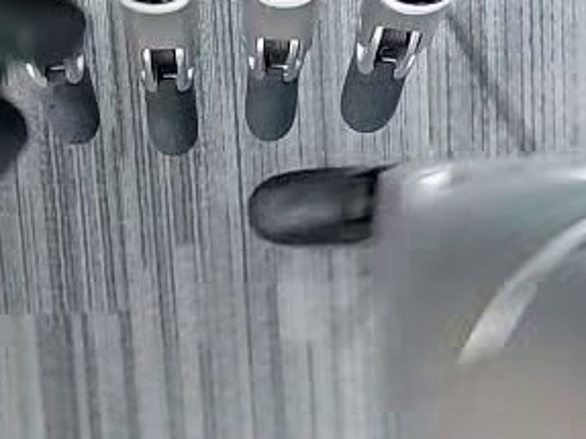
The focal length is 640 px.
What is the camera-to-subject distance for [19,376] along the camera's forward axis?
700 mm

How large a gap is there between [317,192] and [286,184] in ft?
0.098

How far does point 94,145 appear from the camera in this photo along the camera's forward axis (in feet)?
2.222

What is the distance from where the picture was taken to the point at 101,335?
26.81 inches

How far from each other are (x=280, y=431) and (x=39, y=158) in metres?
0.395

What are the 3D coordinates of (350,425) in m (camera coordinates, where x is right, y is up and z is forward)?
(0.054, -0.200, 0.637)

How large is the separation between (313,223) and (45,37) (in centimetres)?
54.6

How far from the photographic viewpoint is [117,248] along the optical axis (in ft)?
2.214

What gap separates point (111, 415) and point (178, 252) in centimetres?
20.3

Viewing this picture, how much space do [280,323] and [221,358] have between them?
2.87 inches

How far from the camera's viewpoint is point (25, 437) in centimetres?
69.9

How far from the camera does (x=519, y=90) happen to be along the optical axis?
0.609 metres

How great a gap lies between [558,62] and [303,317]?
0.300 meters

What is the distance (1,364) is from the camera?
70.3 centimetres

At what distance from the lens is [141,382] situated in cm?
67.3

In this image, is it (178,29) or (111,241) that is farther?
(111,241)

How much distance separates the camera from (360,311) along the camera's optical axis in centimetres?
63.3

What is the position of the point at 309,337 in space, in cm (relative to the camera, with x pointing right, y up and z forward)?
(1.5, -11.6, 64.1)

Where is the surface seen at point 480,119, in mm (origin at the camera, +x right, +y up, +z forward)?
(154, 83, 614)

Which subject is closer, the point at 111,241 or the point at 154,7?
the point at 154,7
